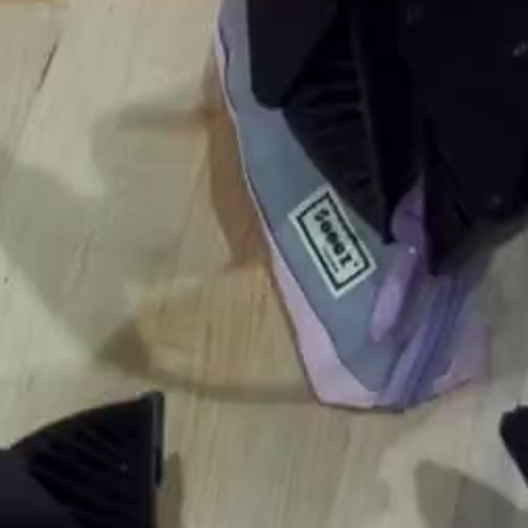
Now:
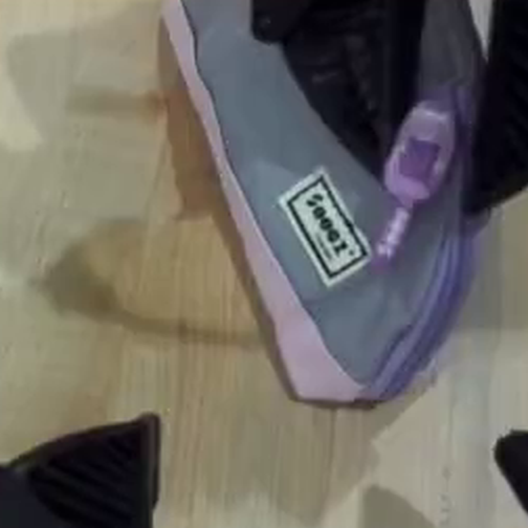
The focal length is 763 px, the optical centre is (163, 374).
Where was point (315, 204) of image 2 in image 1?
[322, 218]
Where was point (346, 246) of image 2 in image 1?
[351, 258]
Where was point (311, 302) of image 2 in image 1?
[316, 313]
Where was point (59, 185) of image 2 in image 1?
[107, 199]
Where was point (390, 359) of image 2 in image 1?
[389, 370]
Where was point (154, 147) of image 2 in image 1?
[197, 159]
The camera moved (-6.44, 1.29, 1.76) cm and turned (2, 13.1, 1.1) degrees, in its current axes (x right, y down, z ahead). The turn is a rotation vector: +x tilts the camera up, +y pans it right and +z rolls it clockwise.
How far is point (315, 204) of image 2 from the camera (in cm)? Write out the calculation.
In image 1: (322, 218)
Lens distortion: small
With the camera's turn undone = (322, 218) rotated by (-2, -13.1, -1.1) degrees = (142, 247)
Shift in x = 142 - 315 = -173 px
Pixels from centre = 142 - 163 = -21 px
Depth = (focal length × move right - pixels from centre × move ahead) / shift = (763 × (-6.44) - (-21) × 1.76) / (-173) = (-4913.72 - (-36.96)) / (-173) = -4876.76 / (-173) = 28.2 cm
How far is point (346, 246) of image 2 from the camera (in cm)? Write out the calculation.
In image 1: (351, 258)
Lens distortion: small
With the camera's turn undone = (351, 258) rotated by (-2, -13.1, -1.1) degrees = (171, 286)
Shift in x = 171 - 346 = -175 px
Pixels from centre = 171 - 163 = 8 px
Depth = (focal length × move right - pixels from centre × move ahead) / shift = (763 × (-6.44) - 8 × 1.76) / (-175) = (-4913.72 - 14.08) / (-175) = -4927.8 / (-175) = 28.2 cm
